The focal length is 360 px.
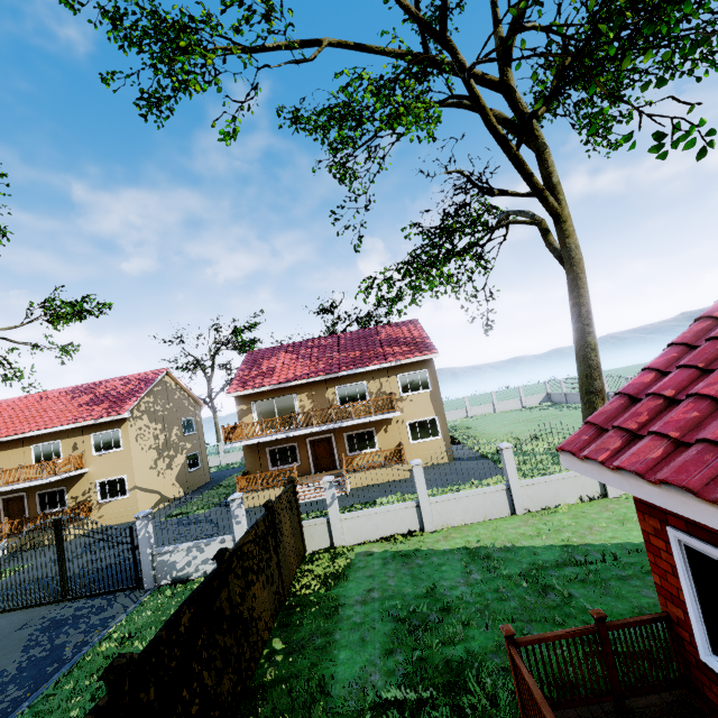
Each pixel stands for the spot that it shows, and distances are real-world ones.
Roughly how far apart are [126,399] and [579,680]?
26840mm

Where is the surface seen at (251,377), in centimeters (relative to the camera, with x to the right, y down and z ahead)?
(-709, 123, 2377)

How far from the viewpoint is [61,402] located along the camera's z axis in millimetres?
25891

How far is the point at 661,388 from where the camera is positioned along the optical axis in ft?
13.3

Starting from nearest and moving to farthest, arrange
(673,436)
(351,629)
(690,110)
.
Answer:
(673,436), (690,110), (351,629)

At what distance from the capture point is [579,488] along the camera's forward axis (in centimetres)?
1225

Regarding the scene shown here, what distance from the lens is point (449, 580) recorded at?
8922 millimetres

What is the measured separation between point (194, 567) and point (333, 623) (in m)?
6.88

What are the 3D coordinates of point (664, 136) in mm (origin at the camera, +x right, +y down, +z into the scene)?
(5894, -4294, 6922)

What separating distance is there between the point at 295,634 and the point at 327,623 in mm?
715

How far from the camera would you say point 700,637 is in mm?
3818

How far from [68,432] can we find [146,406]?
4549 mm

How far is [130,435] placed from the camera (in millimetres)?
23328

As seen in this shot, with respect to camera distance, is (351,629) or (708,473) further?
(351,629)

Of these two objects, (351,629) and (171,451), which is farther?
(171,451)

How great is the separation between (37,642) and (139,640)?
383cm

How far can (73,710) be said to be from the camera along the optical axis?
705 cm

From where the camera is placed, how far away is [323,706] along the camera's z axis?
5891 millimetres

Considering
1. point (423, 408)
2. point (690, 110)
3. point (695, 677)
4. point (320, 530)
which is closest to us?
point (695, 677)

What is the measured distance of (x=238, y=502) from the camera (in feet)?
41.1

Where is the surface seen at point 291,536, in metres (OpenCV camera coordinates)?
(-2.10, 5.49, 11.09)

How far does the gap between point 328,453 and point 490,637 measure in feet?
54.1

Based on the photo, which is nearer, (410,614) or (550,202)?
(410,614)
